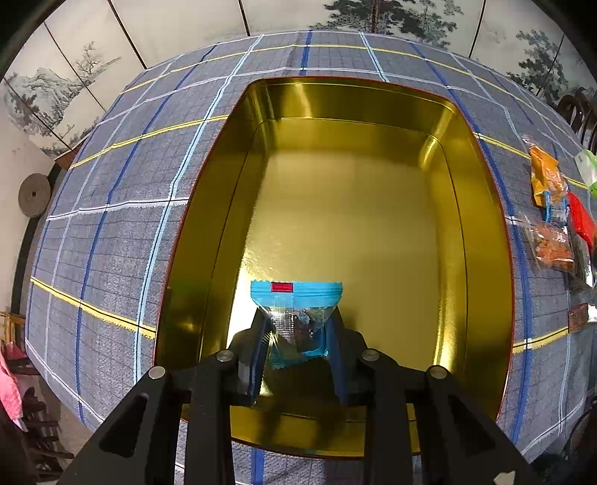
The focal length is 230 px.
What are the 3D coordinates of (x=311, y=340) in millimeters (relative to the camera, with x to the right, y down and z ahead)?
(7, 41, 102)

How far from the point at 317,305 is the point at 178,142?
0.731 feet

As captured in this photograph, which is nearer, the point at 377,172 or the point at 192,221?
the point at 192,221

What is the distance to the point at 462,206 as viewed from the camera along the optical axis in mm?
141

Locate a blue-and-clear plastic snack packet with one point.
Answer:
(296,317)

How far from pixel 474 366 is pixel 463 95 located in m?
0.335

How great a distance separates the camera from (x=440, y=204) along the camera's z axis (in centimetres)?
15.0

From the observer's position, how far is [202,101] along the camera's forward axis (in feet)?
0.749

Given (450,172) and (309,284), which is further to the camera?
(450,172)

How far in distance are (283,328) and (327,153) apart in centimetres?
13.9

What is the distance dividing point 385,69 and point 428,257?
0.273m

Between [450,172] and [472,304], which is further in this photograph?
[450,172]

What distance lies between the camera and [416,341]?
0.122 metres

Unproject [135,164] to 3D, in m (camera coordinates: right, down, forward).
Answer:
(-0.189, -0.103, 0.203)

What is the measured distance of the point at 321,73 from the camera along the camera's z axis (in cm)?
22.5

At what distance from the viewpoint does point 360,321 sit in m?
0.130

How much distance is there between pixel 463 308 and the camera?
0.405 ft

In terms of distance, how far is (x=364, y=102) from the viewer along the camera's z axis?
0.515 feet
